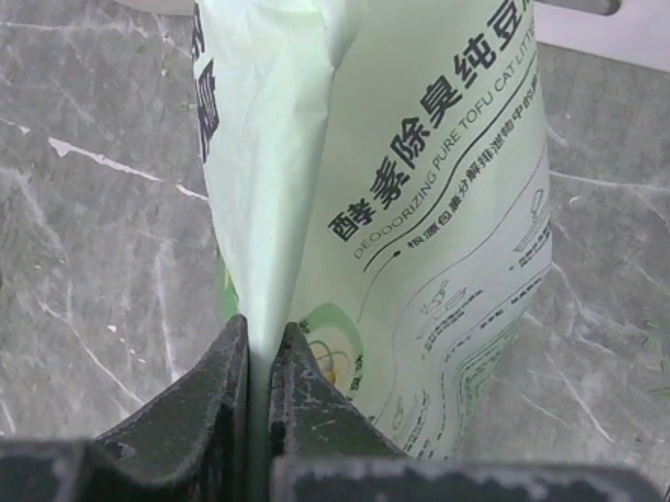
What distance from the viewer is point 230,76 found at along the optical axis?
140 mm

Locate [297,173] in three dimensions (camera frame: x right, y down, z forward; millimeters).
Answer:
(-7, -15, 123)

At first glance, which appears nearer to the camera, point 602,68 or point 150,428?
point 150,428

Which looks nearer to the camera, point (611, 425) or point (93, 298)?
point (611, 425)

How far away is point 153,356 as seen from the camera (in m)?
0.41

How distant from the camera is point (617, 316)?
1.111 feet

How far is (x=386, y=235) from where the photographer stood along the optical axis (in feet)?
0.58

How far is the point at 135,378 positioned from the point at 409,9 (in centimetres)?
32.6

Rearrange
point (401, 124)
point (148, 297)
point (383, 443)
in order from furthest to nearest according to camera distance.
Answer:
point (148, 297), point (401, 124), point (383, 443)

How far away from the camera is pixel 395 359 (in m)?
0.20

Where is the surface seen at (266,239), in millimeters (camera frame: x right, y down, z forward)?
(-13, -2, 122)

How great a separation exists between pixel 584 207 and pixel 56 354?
0.34 metres

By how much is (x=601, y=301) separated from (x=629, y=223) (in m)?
0.04

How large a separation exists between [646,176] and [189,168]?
26.5 centimetres

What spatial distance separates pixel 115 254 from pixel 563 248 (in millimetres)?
275

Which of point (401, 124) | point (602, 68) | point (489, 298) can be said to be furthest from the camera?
point (602, 68)

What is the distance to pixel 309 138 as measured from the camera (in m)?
0.12

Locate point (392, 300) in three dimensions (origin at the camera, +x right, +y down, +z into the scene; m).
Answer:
(0.016, 0.014, 0.192)

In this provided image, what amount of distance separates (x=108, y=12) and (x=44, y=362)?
9.77 inches

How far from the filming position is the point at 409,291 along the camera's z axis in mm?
196

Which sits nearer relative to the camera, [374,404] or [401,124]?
[401,124]

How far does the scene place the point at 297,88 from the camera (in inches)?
4.85

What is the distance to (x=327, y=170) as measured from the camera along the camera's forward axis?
152 millimetres
